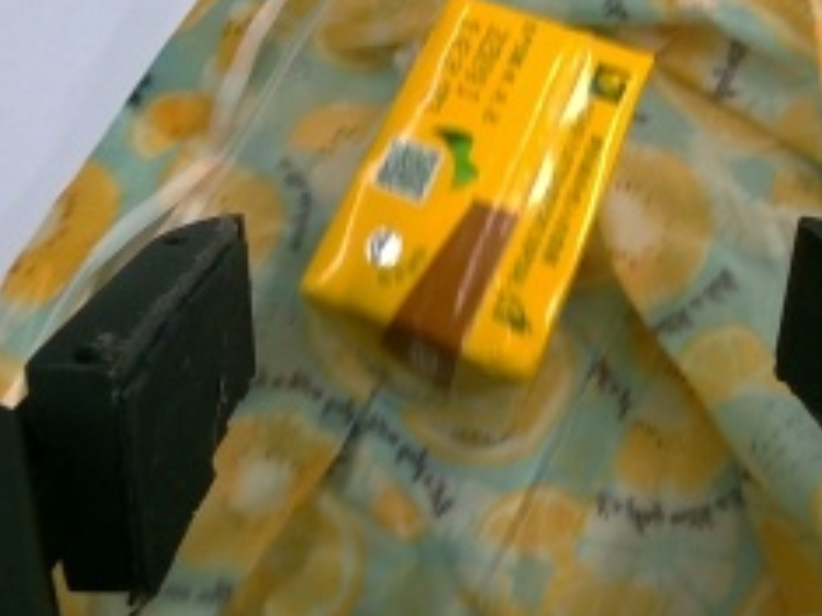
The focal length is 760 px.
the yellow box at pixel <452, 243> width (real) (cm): 3.8
